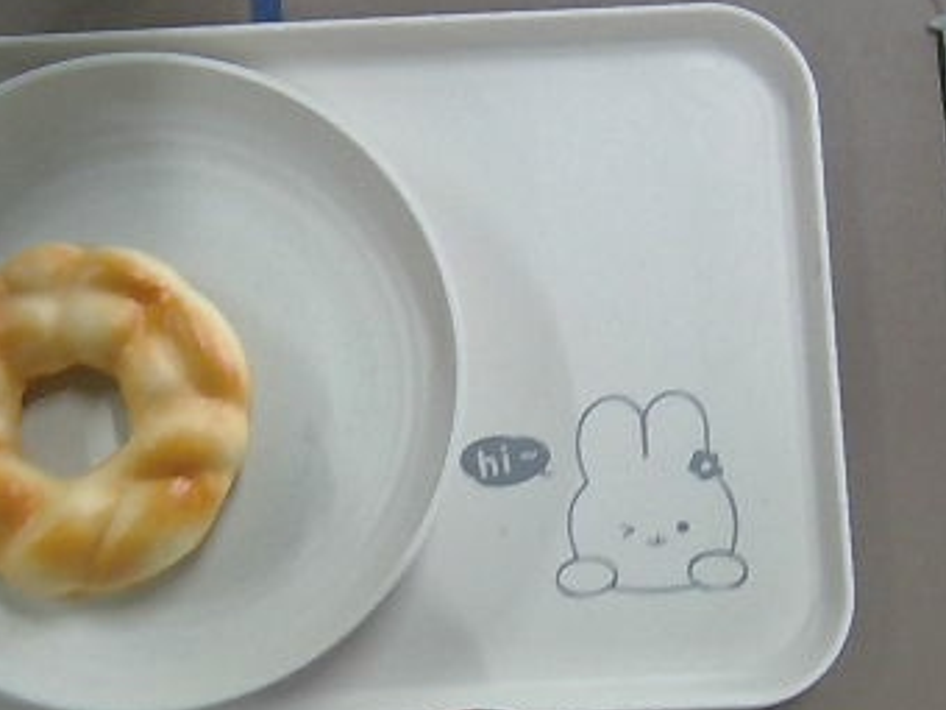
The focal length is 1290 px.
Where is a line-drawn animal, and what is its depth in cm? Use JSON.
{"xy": [644, 499], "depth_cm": 41.0}
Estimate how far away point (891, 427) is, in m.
0.413
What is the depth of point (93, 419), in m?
0.404
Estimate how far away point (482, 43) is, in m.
0.419
